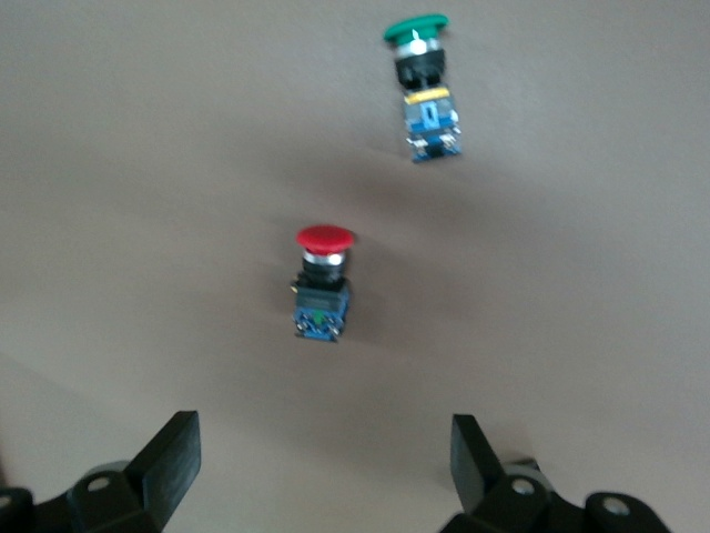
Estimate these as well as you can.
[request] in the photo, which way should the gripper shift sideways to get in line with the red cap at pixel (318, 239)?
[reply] Left
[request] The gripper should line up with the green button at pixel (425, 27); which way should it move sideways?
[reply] Right
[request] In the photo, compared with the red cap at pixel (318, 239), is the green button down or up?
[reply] Up
